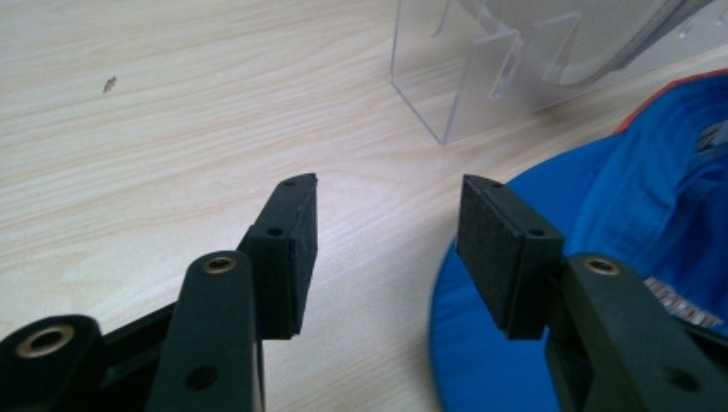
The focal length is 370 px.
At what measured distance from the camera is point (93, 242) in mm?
179

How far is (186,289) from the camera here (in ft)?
0.218

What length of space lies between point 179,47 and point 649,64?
335 mm

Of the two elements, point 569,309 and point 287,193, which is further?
point 287,193

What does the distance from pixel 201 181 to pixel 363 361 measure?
0.415ft

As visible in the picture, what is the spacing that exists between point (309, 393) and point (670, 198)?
7.78 inches

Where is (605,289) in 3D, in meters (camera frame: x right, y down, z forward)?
(0.043, 0.015, 0.066)

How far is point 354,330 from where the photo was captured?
0.161m

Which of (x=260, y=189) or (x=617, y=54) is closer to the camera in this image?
(x=617, y=54)

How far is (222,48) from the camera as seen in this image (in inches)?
10.49

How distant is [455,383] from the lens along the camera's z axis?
14.5cm

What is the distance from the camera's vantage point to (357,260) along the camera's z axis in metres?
0.179

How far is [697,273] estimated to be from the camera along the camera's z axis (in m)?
0.174

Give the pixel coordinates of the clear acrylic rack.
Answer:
(469,84)

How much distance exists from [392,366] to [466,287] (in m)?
0.046

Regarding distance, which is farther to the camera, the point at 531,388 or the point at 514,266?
the point at 531,388

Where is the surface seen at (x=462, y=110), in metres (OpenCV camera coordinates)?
(0.053, -0.052, 0.202)

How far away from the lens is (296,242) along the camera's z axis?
0.268 feet
